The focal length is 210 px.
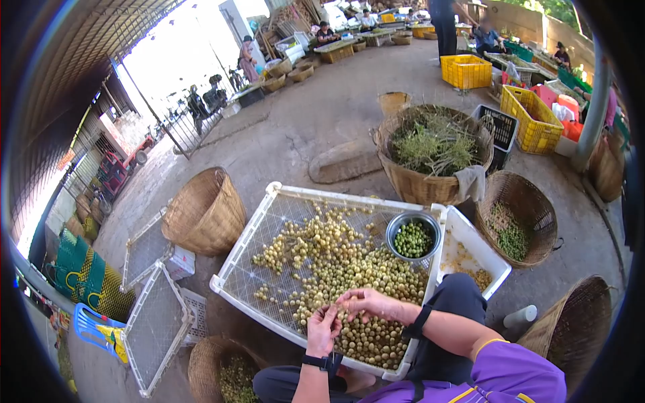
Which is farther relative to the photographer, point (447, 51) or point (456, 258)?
point (447, 51)

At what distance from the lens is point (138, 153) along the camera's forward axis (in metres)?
5.486

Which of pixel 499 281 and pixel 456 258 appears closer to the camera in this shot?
pixel 499 281

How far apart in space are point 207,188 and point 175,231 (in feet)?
1.400

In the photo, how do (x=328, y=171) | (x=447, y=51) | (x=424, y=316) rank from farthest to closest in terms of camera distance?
(x=447, y=51), (x=328, y=171), (x=424, y=316)

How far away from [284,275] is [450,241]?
2.573 feet

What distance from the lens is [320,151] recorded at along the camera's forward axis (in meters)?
1.643

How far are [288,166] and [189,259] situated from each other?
1133 millimetres

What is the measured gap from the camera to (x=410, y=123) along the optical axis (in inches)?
39.81

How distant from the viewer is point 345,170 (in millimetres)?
1384

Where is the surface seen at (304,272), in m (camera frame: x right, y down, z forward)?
(-0.069, 0.266, 0.722)

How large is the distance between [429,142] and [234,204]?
108.7 cm

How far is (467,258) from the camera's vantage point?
30.31 inches

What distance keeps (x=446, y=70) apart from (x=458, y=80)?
0.215m

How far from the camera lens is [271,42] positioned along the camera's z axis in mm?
3652

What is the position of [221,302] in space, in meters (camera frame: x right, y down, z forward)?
(-0.643, 0.649, 1.074)

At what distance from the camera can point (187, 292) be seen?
1012 mm

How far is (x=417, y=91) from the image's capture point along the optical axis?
171.4 cm

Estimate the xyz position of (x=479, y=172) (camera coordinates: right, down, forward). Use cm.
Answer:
(57.7, -10.0, 59.8)

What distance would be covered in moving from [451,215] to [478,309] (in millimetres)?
596

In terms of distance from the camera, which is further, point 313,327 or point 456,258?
point 456,258

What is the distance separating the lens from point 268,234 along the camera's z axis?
90.0 centimetres

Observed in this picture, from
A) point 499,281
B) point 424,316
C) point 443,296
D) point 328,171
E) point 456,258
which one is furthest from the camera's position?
point 328,171
